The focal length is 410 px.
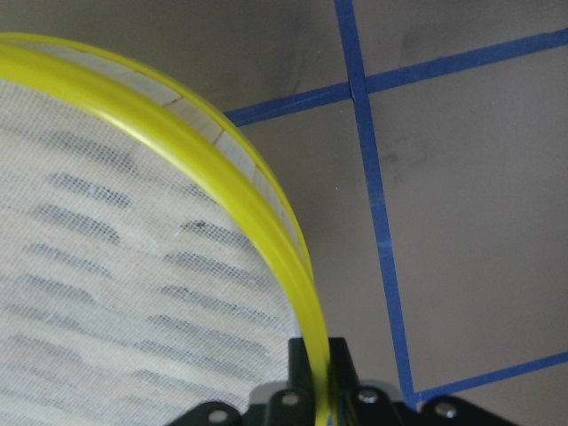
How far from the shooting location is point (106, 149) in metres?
0.13

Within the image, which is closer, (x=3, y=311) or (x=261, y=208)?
(x=261, y=208)

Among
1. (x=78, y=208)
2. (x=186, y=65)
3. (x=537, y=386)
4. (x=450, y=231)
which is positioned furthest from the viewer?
(x=537, y=386)

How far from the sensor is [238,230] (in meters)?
0.14

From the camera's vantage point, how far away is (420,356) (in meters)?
0.31

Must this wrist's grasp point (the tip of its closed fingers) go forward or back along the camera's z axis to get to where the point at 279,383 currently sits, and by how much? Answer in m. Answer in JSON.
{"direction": "back", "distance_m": 0.026}

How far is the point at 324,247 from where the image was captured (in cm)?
27.4

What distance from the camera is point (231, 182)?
0.11m

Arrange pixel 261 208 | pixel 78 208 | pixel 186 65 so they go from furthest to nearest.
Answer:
1. pixel 186 65
2. pixel 78 208
3. pixel 261 208

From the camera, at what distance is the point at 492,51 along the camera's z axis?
0.24 meters

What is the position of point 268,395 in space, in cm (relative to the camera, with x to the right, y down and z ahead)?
(-0.6, 5.6, 12.4)

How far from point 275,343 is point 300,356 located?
21mm

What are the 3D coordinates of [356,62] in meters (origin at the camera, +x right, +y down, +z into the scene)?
(0.039, -0.086, 0.239)

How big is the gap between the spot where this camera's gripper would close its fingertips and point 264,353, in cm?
2.1

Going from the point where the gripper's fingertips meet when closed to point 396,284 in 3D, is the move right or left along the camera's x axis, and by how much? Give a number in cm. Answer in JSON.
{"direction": "right", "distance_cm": 6.4}

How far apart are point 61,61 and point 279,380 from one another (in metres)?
0.14

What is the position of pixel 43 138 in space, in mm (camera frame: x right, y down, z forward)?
(-79, -23, 132)

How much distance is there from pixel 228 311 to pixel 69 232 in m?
0.06

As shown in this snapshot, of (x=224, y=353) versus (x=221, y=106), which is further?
(x=221, y=106)

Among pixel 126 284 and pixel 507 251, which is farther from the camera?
pixel 507 251

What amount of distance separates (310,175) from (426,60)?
9.6 cm

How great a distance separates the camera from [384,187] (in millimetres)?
265

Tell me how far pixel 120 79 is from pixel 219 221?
0.182ft

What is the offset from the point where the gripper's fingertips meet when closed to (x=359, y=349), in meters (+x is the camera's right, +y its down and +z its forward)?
(0.041, 0.042, 0.142)

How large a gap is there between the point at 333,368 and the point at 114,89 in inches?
4.19

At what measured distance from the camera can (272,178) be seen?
5.91 inches

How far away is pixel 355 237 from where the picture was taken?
10.77 inches
